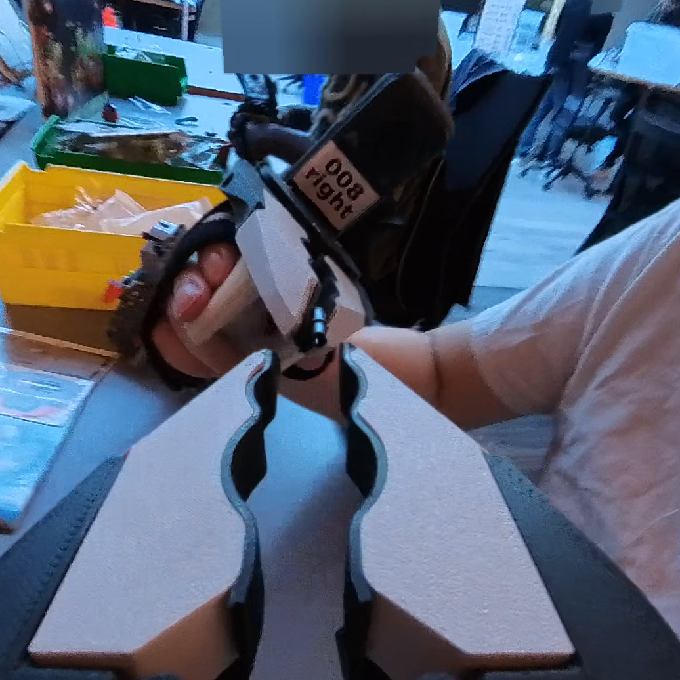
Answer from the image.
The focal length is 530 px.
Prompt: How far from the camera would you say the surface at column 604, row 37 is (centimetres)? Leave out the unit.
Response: 493.9

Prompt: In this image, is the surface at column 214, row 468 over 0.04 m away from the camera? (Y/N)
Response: Y

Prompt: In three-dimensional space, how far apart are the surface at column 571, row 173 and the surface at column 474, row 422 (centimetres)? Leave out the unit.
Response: 538.9

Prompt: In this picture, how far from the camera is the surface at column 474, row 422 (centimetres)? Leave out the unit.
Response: 49.6

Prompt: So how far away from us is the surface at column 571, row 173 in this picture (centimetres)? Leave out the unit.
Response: 524.7

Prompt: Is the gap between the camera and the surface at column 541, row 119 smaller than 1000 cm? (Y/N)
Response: Y

